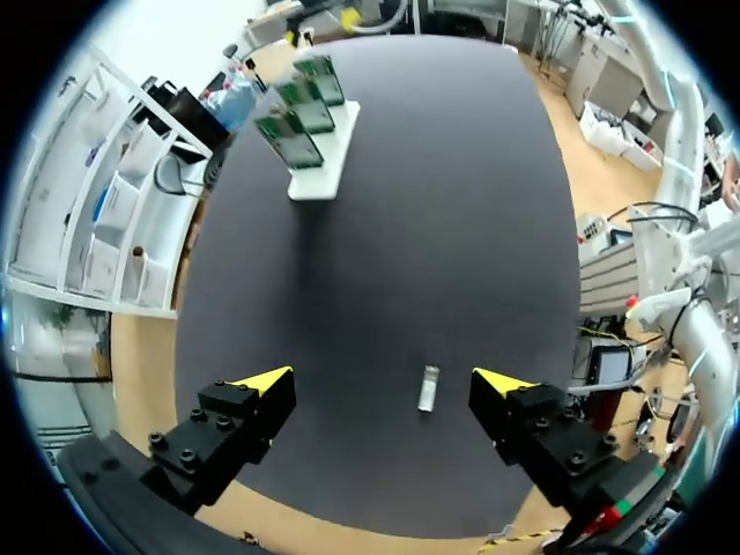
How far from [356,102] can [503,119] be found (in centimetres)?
28.8

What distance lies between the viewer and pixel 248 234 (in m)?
0.359

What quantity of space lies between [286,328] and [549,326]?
36.1 cm

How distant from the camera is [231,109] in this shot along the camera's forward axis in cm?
122.1

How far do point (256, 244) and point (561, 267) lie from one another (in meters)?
0.465

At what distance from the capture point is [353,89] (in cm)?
40.3

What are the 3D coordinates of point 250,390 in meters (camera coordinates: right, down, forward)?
(-0.045, 0.037, 0.068)

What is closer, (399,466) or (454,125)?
(399,466)

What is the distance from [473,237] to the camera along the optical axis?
0.305 metres

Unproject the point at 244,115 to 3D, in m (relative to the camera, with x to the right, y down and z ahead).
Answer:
(-1.059, -1.299, 1.326)

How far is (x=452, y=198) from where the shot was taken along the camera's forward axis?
320mm

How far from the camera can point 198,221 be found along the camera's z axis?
4.384 ft

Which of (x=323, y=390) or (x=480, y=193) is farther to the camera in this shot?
(x=480, y=193)

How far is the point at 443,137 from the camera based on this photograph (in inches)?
13.52

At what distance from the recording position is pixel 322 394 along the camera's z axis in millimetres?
291

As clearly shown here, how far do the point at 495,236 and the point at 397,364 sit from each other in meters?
0.213

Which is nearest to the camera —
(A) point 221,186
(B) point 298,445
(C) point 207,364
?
(B) point 298,445

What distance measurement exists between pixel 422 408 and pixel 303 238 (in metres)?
0.283

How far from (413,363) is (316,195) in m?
0.278

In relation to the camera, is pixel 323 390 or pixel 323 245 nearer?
pixel 323 390

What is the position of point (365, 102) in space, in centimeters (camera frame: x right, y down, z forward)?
(-3.1, -35.9, 38.7)

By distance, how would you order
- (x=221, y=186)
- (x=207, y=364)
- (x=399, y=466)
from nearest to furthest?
(x=399, y=466)
(x=207, y=364)
(x=221, y=186)

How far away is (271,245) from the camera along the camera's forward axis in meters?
0.347
